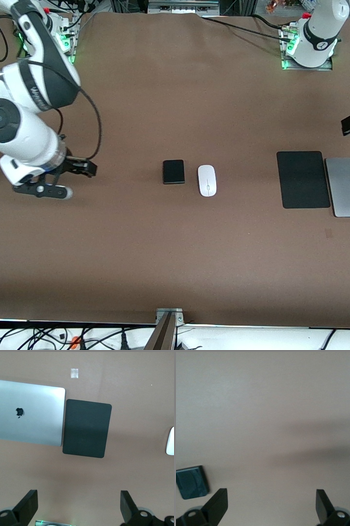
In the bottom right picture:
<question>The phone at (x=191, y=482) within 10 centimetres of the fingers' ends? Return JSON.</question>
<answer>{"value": false}</answer>
